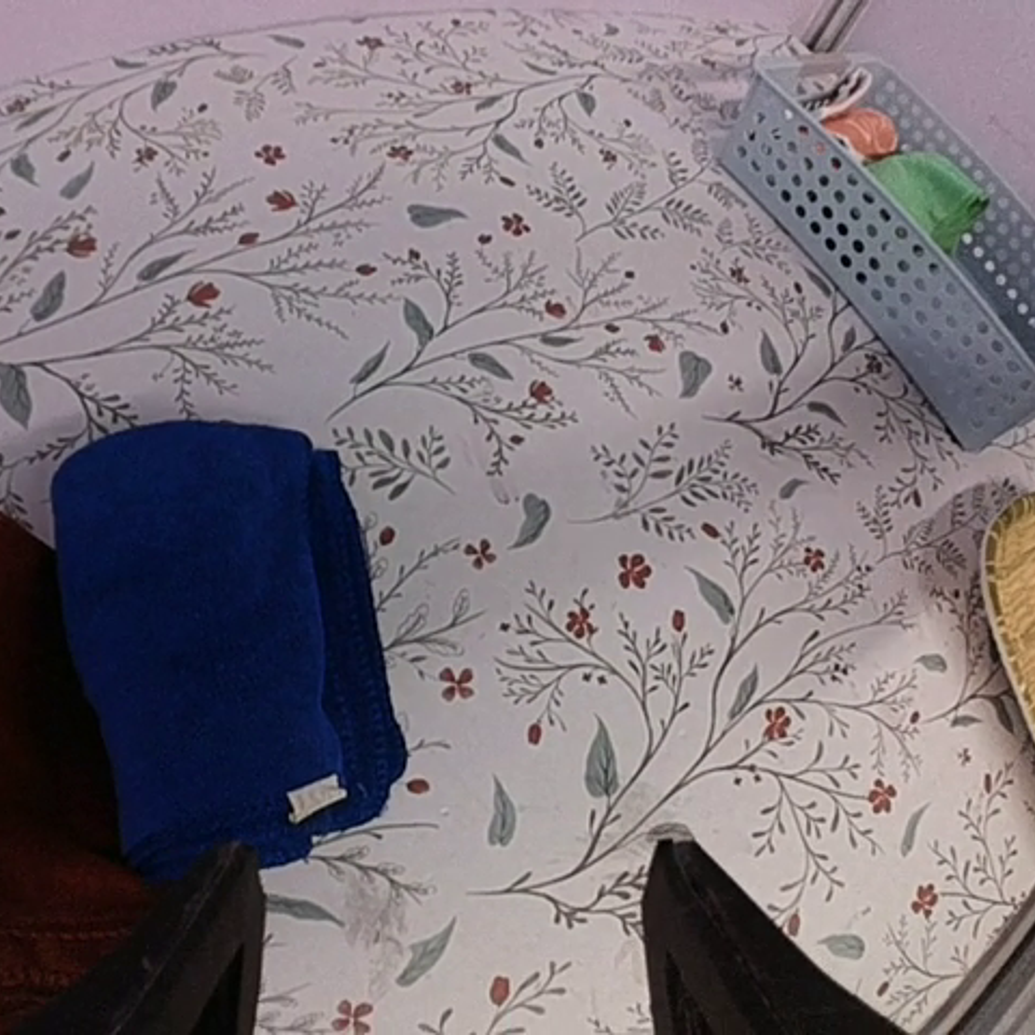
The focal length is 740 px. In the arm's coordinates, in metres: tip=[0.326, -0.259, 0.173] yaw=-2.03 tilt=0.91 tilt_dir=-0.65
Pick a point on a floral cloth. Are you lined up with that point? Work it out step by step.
Floral cloth: at (671, 518)
Going straight down, the gripper lands at: (346, 848)
Error right in the image ≈ 0.140 m
Error up in the image ≈ 0.141 m
Image right, in the arm's axes = (cos(yaw), sin(yaw)) = (cos(-2.03), sin(-2.03)) = (-0.443, -0.896)
Image up, in the arm's axes = (-sin(yaw), cos(yaw)) = (0.896, -0.443)
Move = error right × image right + error up × image up = 0.140 × (-0.443, -0.896) + 0.141 × (0.896, -0.443) = (0.064, -0.188) m
Goal = tip + move = (0.326, -0.259) + (0.064, -0.188) = (0.390, -0.447) m
Distance to move = √(0.064² + (-0.188)²) = 0.199 m
Lined up (within 0.02 m)? 0.199 ≥ 0.02, so no
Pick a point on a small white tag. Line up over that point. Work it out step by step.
Small white tag: at (318, 796)
Going straight down, the gripper lands at: (346, 848)
Error right in the image ≈ -0.014 m
Error up in the image ≈ 0.017 m
Image right, in the arm's axes = (cos(yaw), sin(yaw)) = (cos(-2.03), sin(-2.03)) = (-0.443, -0.896)
Image up, in the arm's axes = (-sin(yaw), cos(yaw)) = (0.896, -0.443)
Move = error right × image right + error up × image up = -0.014 × (-0.443, -0.896) + 0.017 × (0.896, -0.443) = (0.021, 0.005) m
Goal = tip + move = (0.326, -0.259) + (0.021, 0.005) = (0.347, -0.254) m
Distance to move = √(0.021² + 0.005²) = 0.022 m
Already lined up (within 0.02 m)? 0.022 ≥ 0.02, so no
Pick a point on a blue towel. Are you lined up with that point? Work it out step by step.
Blue towel: at (212, 561)
Going straight down, the gripper lands at: (346, 848)
Error right in the image ≈ -0.050 m
Error up in the image ≈ 0.083 m
Image right, in the arm's axes = (cos(yaw), sin(yaw)) = (cos(-2.03), sin(-2.03)) = (-0.443, -0.896)
Image up, in the arm's axes = (-sin(yaw), cos(yaw)) = (0.896, -0.443)
Move = error right × image right + error up × image up = -0.050 × (-0.443, -0.896) + 0.083 × (0.896, -0.443) = (0.097, 0.008) m
Goal = tip + move = (0.326, -0.259) + (0.097, 0.008) = (0.423, -0.251) m
Distance to move = √(0.097² + 0.008²) = 0.097 m
Lined up (within 0.02 m)? 0.097 ≥ 0.02, so no
